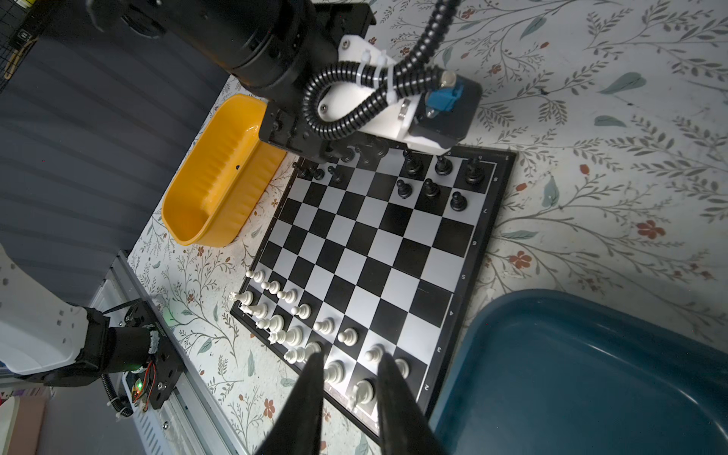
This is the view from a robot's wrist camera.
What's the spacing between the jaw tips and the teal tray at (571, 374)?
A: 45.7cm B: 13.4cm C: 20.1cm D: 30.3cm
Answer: C
